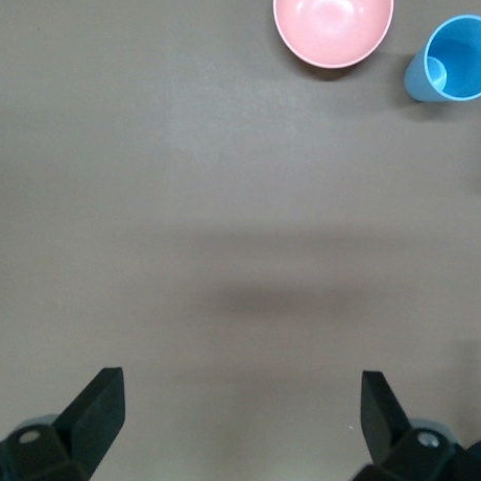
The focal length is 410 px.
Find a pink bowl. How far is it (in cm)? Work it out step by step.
Location: (331, 22)
Edge pixels: (277, 23), (389, 23)
Size in pixels = 389 - 277 = 112 px
Real size ≈ 12.7 cm
Distance = focal length * real size / size in pixels = 410 * 12.7 / 112 = 46.5 cm
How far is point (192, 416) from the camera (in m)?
0.59
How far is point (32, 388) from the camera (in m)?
0.58
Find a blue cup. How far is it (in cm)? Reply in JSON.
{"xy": [459, 64], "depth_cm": 47.6}
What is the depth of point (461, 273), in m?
0.56
